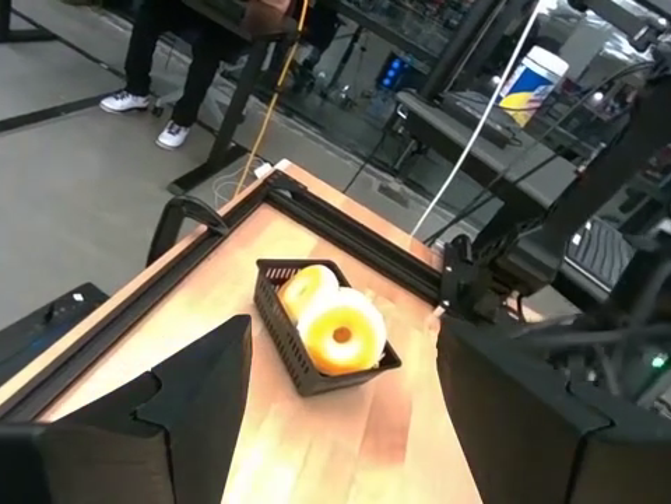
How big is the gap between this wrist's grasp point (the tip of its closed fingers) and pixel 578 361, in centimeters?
31.4

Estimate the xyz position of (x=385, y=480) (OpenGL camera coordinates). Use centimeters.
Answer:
(4.5, -21.3, -42.3)

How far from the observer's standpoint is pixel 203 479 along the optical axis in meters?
0.07

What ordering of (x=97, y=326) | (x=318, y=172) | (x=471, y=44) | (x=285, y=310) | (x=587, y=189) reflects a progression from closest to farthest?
(x=97, y=326) < (x=285, y=310) < (x=587, y=189) < (x=471, y=44) < (x=318, y=172)

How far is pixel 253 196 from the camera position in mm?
673

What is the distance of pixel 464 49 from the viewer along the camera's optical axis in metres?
1.05

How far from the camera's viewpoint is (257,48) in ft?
6.63

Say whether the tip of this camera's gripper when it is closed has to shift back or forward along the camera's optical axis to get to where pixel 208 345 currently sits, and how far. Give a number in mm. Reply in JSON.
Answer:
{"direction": "back", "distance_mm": 25}

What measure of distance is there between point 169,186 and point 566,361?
6.851 ft

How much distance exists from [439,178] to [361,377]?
324.2cm

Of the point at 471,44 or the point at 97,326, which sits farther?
the point at 471,44

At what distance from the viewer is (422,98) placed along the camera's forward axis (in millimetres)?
1124

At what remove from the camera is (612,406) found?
68 mm

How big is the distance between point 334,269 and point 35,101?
7.756ft

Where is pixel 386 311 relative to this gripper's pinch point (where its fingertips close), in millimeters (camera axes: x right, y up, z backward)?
(68, -62, -524)

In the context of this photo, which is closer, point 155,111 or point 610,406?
point 610,406

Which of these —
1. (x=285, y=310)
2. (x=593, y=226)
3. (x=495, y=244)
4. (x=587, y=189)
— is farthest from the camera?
(x=593, y=226)

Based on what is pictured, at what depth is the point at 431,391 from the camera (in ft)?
1.82

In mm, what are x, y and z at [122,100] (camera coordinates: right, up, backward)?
(-1203, 856, -2459)

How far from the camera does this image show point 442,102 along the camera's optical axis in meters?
1.14

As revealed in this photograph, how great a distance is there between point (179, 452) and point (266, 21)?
2.15 metres

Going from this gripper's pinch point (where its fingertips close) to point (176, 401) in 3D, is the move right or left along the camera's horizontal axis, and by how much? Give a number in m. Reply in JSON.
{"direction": "left", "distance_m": 0.024}

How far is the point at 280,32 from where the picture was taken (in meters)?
1.98

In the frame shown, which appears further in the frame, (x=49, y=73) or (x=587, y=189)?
(x=49, y=73)

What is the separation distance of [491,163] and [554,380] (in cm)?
99.2

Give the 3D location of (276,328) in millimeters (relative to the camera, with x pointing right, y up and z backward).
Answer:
(-64, -80, -474)

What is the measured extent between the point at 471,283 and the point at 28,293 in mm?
1349
